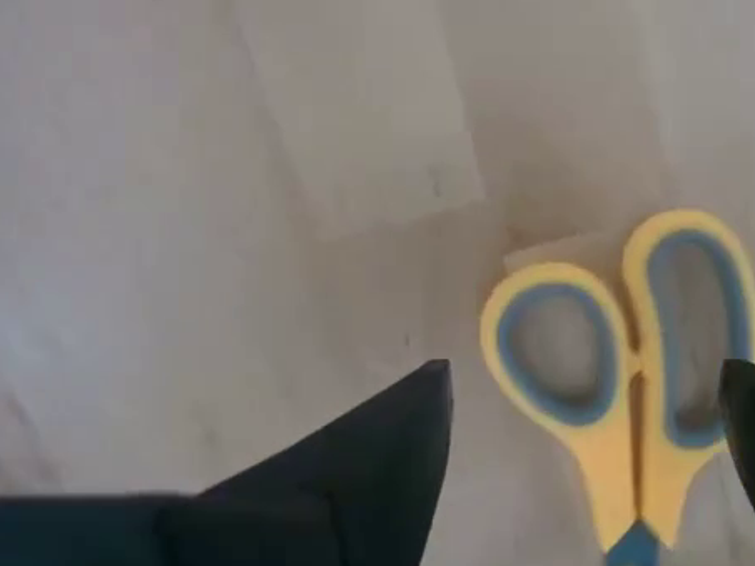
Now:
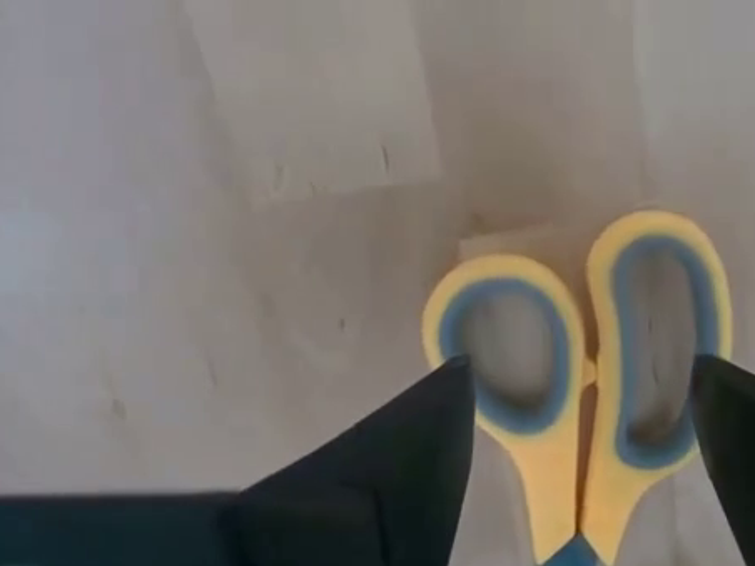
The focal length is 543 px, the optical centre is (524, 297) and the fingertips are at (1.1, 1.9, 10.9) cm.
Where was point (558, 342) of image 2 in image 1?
[602, 339]
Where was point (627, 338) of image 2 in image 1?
[666, 330]
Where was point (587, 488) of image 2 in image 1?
[643, 471]
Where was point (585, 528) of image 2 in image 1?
[645, 512]
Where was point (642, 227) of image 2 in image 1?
[671, 224]
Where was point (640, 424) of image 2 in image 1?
[686, 409]
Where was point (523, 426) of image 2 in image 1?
[577, 418]
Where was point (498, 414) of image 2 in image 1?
[552, 409]
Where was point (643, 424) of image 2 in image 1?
[689, 409]
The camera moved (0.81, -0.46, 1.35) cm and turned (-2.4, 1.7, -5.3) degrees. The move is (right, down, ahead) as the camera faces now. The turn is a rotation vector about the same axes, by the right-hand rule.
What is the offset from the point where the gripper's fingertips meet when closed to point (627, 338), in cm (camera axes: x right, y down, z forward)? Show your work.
In image 1: (666, 330)
Lens distortion: small
With the camera's turn undone = (666, 330) rotated by (2.4, -1.7, 5.3) degrees = (646, 319)
Disparity in x = 646 - 627 = 19 px
Pixels from centre = 646 - 524 = 122 px
Depth = (focal length * move right - pixels from centre * move ahead) / disparity = (543 * 0.81 - 122 * 1.35) / 19 = (439.83 - 164.7) / 19 = 275.13 / 19 = 14.5 cm
Right of the camera = (x - centre x) * depth / focal length = (627 - 524) * 14.5 / 543 = 2.8 cm
Down from the camera = (y - centre y) * depth / focal length = (338 - 297) * 14.5 / 543 = 1.1 cm
Offset = (right, down, depth) - fingertips = (2.8, 1.1, 14.5) - (1.1, 1.9, 10.9) = (1.7, -0.8, 3.6) cm
Is that point where the fingertips would close? no
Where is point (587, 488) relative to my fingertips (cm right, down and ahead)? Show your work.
In image 1: (643, 471)
Lens distortion: small
With the camera's turn undone = (643, 471) rotated by (2.4, -1.7, 5.3) degrees = (610, 455)
Disparity in y = 455 - 488 = -33 px
Pixels from centre = 455 - 297 = 158 px
Depth = (focal length * move down - pixels from centre * move ahead) / disparity = (543 * (-0.46) - 158 * 1.35) / (-33) = (-249.78 - 213.3) / (-33) = -463.08 / (-33) = 14.0 cm
Right of the camera = (x - centre x) * depth / focal length = (587 - 524) * 14.0 / 543 = 1.6 cm
Down from the camera = (y - centre y) * depth / focal length = (488 - 297) * 14.0 / 543 = 4.9 cm
Offset = (right, down, depth) - fingertips = (1.6, 4.9, 14.0) - (1.1, 1.9, 10.9) = (0.5, 3.0, 3.1) cm
Is that point where the fingertips would close? no
